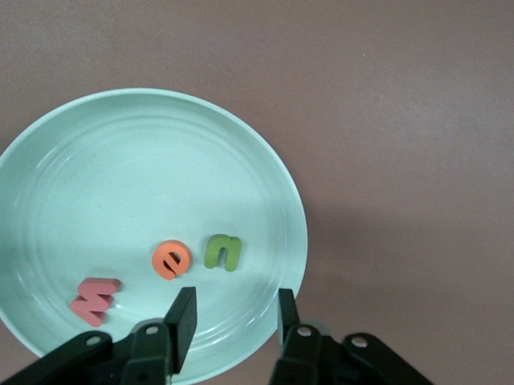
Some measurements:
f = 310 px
How much left-right adjustment before the fingers are lined up with the round mint-green plate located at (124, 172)?
=> 7.7 cm left.
if the hand moves 2.6 cm straight ahead, does it still fall short of the round mint-green plate
Write 1 for yes and 0 for no.
=> 1
